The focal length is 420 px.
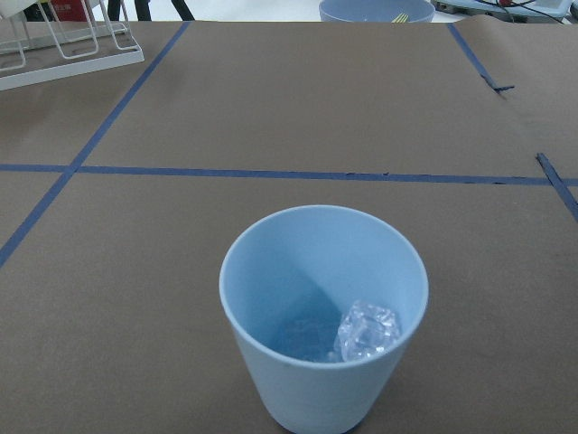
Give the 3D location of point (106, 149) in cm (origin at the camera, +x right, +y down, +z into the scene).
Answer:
(-16.8, -6.4, 38.5)

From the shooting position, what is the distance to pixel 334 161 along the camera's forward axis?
0.364 metres

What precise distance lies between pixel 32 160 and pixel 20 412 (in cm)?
24.2

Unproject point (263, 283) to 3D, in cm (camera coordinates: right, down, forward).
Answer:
(-1.3, 3.1, 20.1)

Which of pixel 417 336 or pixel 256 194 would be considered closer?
pixel 417 336

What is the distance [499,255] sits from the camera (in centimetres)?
27.9

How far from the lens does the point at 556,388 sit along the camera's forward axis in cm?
21.0

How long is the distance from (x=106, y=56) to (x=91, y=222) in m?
0.331

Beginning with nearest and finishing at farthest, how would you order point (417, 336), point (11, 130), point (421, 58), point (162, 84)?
point (417, 336) → point (11, 130) → point (162, 84) → point (421, 58)

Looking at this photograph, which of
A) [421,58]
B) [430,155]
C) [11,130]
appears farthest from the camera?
[421,58]

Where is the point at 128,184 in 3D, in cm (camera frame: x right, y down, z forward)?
(-13.2, -2.8, 34.4)

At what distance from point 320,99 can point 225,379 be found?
0.325 m

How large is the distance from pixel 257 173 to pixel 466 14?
0.898 meters

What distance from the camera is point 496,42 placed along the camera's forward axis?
568 mm

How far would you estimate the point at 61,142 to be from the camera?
1.297ft

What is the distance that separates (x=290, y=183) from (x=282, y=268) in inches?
5.83

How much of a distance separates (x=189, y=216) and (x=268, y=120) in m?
0.154

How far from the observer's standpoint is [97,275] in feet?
0.893

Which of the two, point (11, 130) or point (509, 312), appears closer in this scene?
point (509, 312)

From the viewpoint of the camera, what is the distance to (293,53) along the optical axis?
0.552m

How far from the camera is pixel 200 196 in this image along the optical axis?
33.0cm

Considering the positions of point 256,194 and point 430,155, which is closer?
point 256,194

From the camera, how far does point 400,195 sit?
32.7 cm
